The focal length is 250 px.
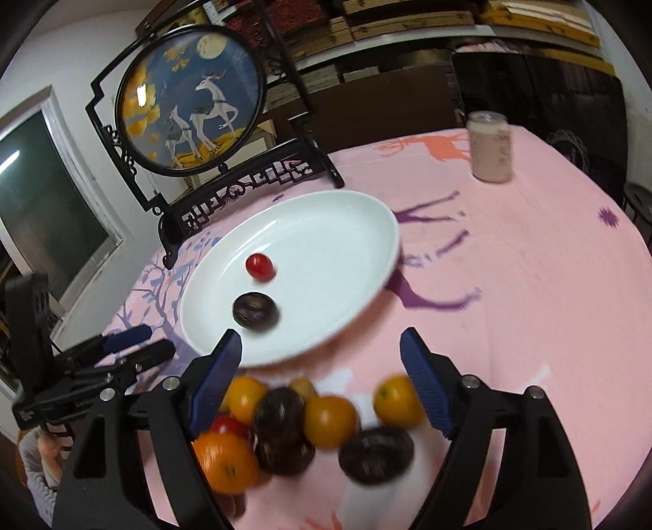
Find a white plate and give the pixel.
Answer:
(359,253)

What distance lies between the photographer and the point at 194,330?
232mm

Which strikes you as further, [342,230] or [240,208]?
[240,208]

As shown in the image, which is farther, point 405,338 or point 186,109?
point 186,109

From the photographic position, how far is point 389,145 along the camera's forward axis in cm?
47.5

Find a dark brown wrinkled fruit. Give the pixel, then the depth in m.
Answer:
[254,311], 0.218 m

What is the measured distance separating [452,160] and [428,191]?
0.379 ft

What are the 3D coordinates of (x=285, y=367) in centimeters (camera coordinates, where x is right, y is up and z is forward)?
(-3.2, -8.5, 19.9)

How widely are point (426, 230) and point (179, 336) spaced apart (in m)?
0.321

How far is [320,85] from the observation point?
0.924 metres

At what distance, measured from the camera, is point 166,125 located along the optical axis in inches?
13.62

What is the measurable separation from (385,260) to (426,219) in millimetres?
99

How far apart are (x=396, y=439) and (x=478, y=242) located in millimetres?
195

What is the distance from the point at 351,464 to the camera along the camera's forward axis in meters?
0.108

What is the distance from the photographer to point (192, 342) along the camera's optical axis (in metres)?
0.205

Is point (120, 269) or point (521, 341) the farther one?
point (120, 269)

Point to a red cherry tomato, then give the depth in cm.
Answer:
[258,265], 27.2 cm

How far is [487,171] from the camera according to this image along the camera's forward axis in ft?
0.874

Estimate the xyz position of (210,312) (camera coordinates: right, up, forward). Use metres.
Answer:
(-0.131, -0.054, 0.270)

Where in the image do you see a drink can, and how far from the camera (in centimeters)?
(492, 146), 23.7 centimeters

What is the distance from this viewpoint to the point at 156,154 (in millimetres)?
371
